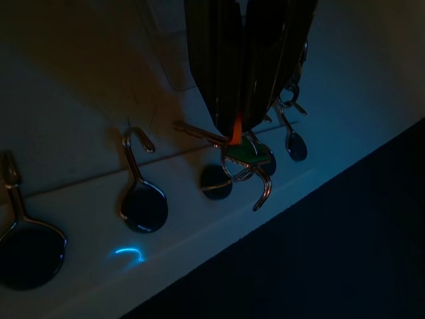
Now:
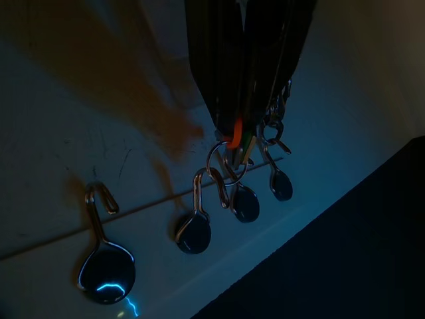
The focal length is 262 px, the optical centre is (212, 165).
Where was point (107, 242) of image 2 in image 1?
[143, 181]
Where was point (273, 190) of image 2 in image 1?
[289, 150]
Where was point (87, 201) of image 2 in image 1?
[124, 145]
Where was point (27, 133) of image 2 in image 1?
[72, 83]
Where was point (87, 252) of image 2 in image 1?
[125, 189]
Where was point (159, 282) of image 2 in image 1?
[186, 222]
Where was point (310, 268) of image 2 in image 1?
[323, 225]
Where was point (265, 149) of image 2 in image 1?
[281, 112]
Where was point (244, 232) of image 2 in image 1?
[261, 186]
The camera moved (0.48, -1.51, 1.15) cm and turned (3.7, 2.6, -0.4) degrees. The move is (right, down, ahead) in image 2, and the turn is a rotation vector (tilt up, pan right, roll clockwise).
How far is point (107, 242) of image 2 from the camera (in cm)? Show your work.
Match in image 1: (143, 181)
Lens distortion: small
Corrected for the turn = (143, 181) rotated by (-3.7, -2.6, 0.4) degrees = (129, 198)
Disparity in y = 198 - 242 = -44 px
Pixels from centre = 198 - 165 = 33 px
Depth = (focal length * move down - pixels from centre * move ahead) / disparity = (262 * (-1.51) - 33 * 1.15) / (-44) = (-395.62 - 37.95) / (-44) = -433.57 / (-44) = 9.9 cm
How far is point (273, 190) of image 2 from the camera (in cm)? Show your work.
Match in image 1: (289, 150)
Lens distortion: small
Corrected for the turn = (289, 150) rotated by (-3.7, -2.6, 0.4) degrees = (276, 168)
Disparity in y = 168 - 190 = -22 px
Pixels from centre = 168 - 165 = 3 px
Depth = (focal length * move down - pixels from centre * move ahead) / disparity = (262 * (-1.51) - 3 * 1.15) / (-22) = (-395.62 - 3.45) / (-22) = -399.07 / (-22) = 18.1 cm
